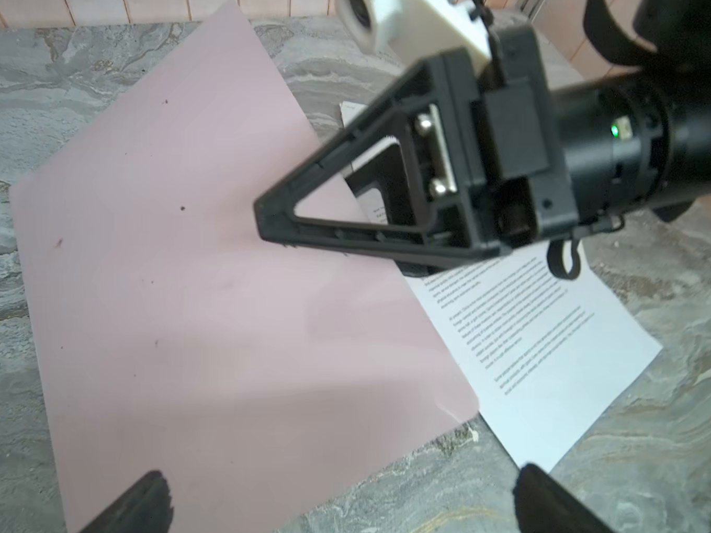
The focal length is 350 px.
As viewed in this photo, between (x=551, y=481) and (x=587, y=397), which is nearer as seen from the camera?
(x=551, y=481)

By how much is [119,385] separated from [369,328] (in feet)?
0.479

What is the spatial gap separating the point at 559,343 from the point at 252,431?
0.318 m

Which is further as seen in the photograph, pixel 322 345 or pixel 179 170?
pixel 179 170

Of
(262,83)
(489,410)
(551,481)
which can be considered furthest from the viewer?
(489,410)

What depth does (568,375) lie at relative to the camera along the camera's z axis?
338mm

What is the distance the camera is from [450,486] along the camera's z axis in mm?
268

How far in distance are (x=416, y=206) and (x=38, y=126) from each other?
41.3 cm

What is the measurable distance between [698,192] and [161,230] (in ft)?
0.867

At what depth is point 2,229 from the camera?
0.287 m

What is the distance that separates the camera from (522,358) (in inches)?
13.23

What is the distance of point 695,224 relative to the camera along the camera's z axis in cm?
50.2

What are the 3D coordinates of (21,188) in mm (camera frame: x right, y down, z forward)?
(-286, -62, 293)

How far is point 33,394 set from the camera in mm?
235

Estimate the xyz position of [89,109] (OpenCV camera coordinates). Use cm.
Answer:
(-28.0, -15.4, 36.8)

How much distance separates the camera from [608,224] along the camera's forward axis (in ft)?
0.517

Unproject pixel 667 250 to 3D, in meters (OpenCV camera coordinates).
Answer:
(0.391, -0.017, 0.461)

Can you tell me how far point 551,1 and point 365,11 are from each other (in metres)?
0.749

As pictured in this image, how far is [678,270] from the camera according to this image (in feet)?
1.471

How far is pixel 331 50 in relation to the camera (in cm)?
51.0

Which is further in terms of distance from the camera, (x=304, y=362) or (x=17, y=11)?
(x=17, y=11)

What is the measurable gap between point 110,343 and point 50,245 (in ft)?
0.354

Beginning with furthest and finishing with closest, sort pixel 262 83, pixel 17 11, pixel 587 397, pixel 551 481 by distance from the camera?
pixel 17 11
pixel 587 397
pixel 262 83
pixel 551 481
